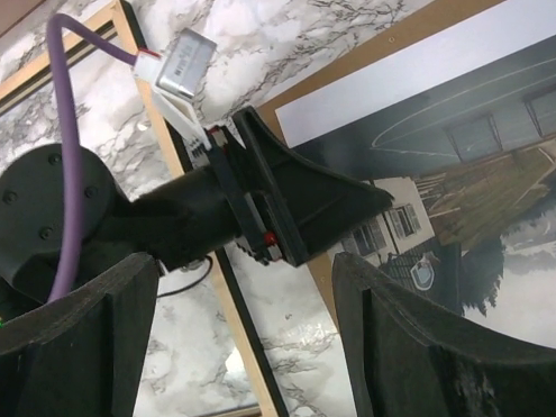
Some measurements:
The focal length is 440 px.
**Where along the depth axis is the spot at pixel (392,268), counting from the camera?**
That's 0.371 m.

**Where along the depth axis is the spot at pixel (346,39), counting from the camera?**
That's 0.370 m.

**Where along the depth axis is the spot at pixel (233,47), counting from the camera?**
That's 0.405 m.

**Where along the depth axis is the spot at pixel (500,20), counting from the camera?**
That's 0.328 m.

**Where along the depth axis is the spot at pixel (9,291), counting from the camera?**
That's 0.249 m.

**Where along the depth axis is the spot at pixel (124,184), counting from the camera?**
That's 0.459 m.

